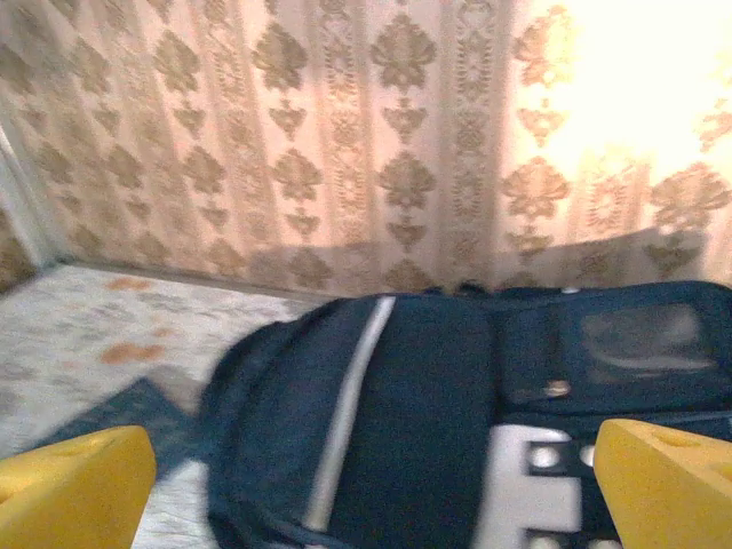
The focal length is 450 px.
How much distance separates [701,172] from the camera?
1.359ft

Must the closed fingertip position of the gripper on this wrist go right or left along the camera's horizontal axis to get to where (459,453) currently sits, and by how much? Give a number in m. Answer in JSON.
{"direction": "right", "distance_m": 0.061}

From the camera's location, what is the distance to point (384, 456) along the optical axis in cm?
30.8

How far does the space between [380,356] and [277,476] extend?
0.122 m

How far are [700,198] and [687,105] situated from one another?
9.1cm

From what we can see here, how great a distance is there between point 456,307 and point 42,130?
0.670 m

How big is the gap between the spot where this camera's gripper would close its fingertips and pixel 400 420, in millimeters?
247

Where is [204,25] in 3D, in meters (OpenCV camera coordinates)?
(-0.187, -0.282, 0.501)

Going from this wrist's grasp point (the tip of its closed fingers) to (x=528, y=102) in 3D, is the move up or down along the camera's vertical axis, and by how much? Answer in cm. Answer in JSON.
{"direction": "up", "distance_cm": 20.3}

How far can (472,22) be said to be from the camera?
1.360ft

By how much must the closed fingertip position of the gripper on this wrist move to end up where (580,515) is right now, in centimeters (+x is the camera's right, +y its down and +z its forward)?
(12.3, 10.6, 16.7)

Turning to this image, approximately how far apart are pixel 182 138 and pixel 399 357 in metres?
0.429

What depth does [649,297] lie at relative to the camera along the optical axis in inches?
14.52

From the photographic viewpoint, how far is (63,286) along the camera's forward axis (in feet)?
2.235

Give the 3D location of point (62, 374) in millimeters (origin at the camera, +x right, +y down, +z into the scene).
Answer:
(-353, 115, 507)

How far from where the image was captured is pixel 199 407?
384mm

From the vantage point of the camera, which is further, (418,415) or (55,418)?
(55,418)

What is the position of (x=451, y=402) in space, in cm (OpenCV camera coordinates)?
(6.2, 9.6, 33.7)

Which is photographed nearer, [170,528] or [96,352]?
[170,528]

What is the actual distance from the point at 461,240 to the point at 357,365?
9.24 inches

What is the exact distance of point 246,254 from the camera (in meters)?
0.656

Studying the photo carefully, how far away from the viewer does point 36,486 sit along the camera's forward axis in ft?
0.220

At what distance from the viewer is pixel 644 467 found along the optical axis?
0.078m

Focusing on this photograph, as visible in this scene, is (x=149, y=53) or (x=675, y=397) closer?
(x=675, y=397)

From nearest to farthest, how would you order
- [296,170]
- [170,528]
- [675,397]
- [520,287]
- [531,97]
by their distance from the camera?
[675,397]
[170,528]
[531,97]
[520,287]
[296,170]

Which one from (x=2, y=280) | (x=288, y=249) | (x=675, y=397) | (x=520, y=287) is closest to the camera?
(x=675, y=397)

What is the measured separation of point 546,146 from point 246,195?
377mm
